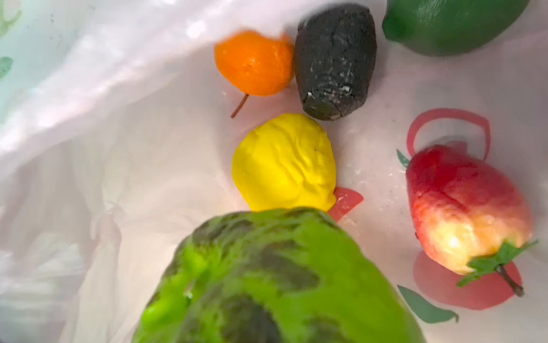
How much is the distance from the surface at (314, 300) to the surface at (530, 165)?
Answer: ~9.0 inches
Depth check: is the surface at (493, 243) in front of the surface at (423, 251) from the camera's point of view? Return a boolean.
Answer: True
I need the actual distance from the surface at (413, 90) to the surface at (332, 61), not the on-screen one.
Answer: ~2.7 inches
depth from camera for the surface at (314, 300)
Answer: ~3.0 inches
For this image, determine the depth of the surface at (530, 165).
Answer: ~9.9 inches
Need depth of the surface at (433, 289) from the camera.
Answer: ~10.6 inches
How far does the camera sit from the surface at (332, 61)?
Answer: ~9.8 inches
